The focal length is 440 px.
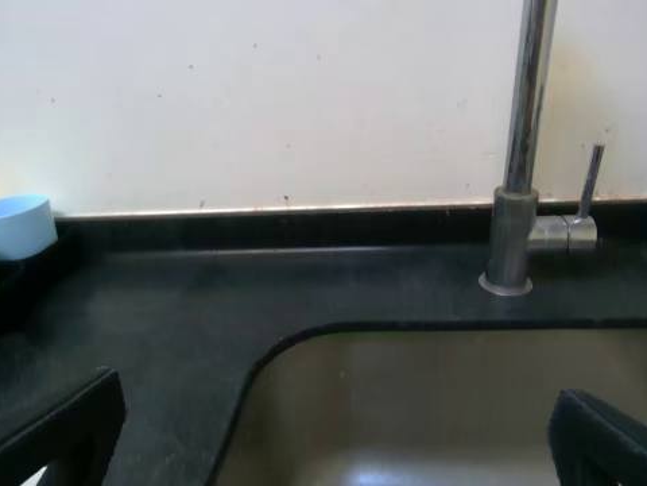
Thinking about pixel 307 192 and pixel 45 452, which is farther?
pixel 307 192

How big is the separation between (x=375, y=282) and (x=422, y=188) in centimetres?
13.0

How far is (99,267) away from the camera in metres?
0.51

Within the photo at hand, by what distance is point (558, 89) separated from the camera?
17.17 inches

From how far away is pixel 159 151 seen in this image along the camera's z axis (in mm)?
502

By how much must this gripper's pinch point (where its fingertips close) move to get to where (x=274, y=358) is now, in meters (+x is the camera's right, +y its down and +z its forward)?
(-0.042, 0.056, 0.254)

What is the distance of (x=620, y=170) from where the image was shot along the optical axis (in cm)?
46.3

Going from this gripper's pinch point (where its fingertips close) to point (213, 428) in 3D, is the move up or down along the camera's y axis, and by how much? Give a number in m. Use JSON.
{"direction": "down", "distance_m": 0.086}

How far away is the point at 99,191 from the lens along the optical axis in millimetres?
529

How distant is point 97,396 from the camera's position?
3.50 inches

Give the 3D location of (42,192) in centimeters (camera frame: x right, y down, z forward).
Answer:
(-33.6, -6.1, 53.6)

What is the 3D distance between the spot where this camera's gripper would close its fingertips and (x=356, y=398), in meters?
0.27

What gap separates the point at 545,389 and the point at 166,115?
0.45 metres

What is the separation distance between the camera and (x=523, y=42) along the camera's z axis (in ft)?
1.09

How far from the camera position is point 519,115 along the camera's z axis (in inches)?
13.89

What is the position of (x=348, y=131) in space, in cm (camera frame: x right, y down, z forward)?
(2.7, -11.9, 47.3)

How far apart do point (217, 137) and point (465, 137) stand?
0.879 feet

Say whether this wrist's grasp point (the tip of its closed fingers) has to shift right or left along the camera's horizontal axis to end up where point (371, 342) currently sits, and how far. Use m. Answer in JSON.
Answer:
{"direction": "right", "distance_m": 0.037}

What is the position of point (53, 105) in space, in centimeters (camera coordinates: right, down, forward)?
(-29.6, -15.0, 49.2)

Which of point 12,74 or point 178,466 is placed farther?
point 12,74

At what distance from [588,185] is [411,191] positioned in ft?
0.57

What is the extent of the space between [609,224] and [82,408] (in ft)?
1.73

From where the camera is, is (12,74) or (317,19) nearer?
(317,19)

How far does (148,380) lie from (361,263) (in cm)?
23.3

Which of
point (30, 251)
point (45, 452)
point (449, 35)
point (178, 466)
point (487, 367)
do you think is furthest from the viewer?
point (30, 251)

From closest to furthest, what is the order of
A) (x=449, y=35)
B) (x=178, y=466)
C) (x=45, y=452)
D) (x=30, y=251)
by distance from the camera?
(x=45, y=452)
(x=178, y=466)
(x=449, y=35)
(x=30, y=251)

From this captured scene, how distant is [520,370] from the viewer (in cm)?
34.7
